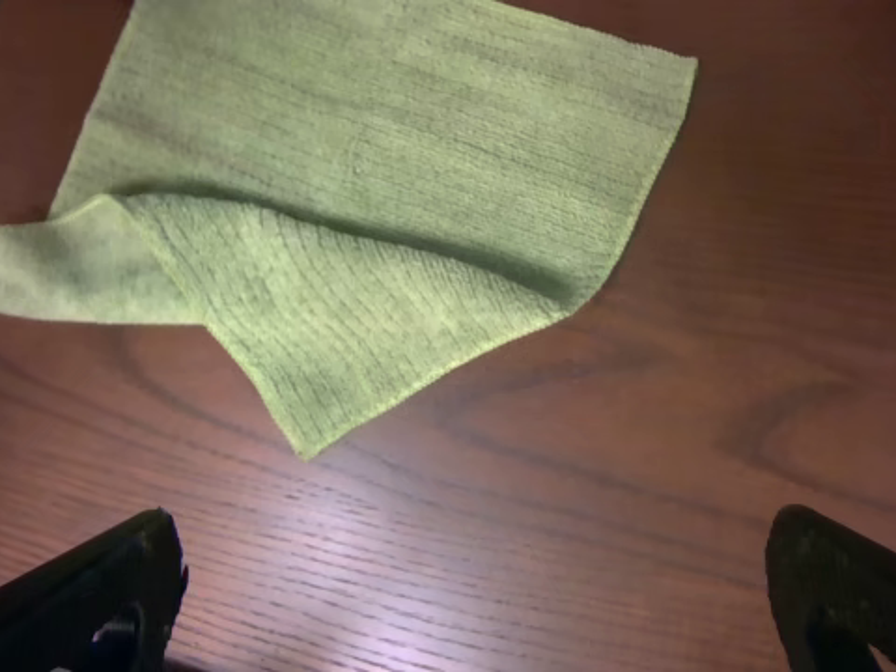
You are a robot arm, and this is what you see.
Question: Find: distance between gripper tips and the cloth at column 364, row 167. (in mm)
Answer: I estimate 254 mm.

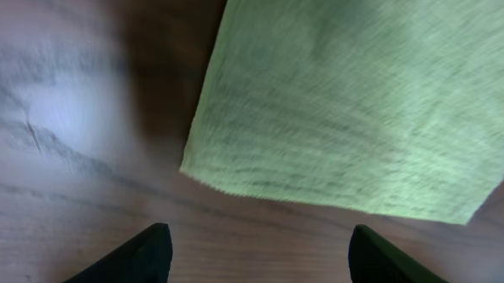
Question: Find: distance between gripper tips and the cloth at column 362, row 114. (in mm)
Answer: I estimate 108 mm.

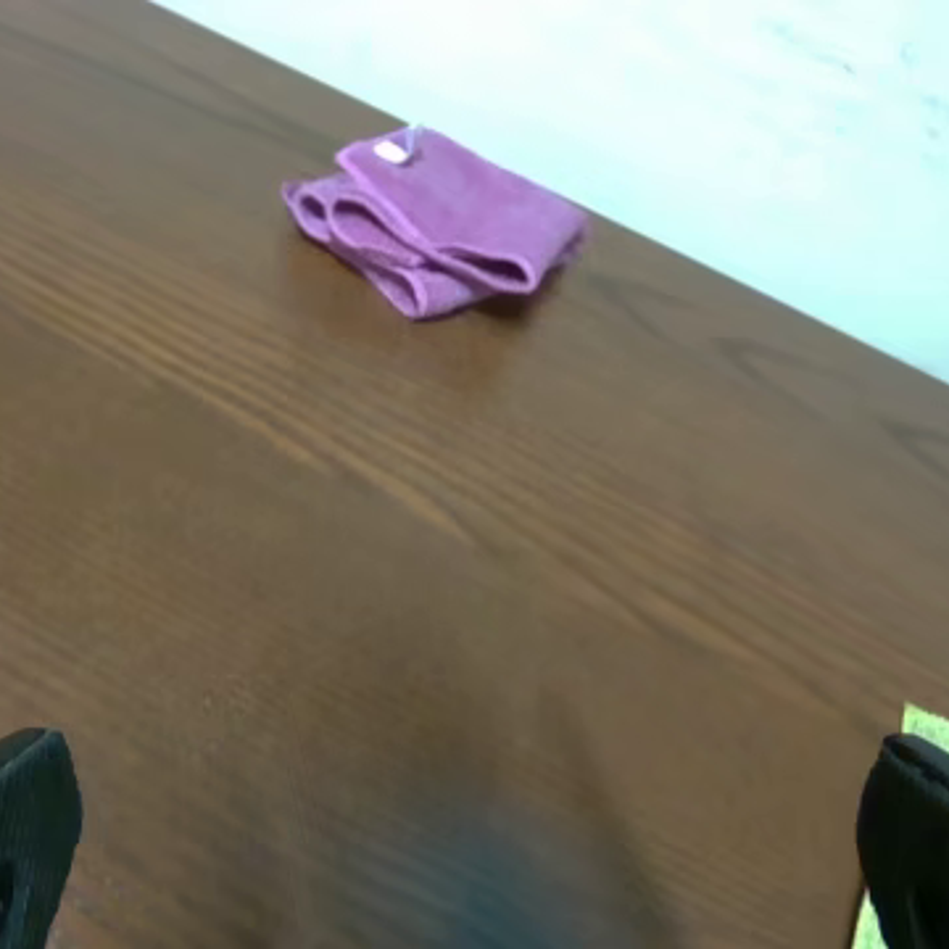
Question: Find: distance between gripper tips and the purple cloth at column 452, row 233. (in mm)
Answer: I estimate 366 mm.

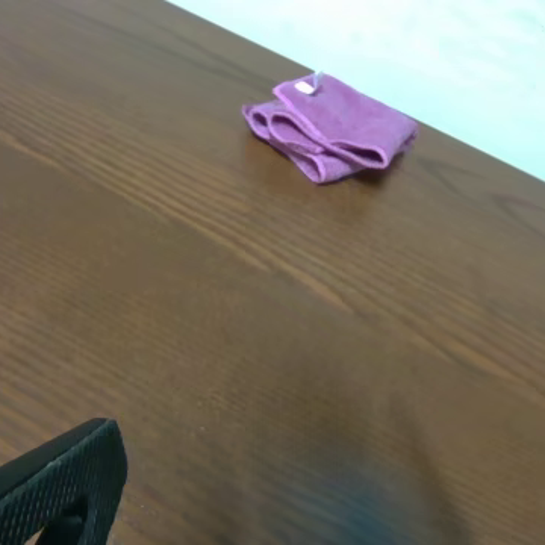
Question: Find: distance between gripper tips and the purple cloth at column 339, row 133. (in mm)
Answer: I estimate 367 mm.

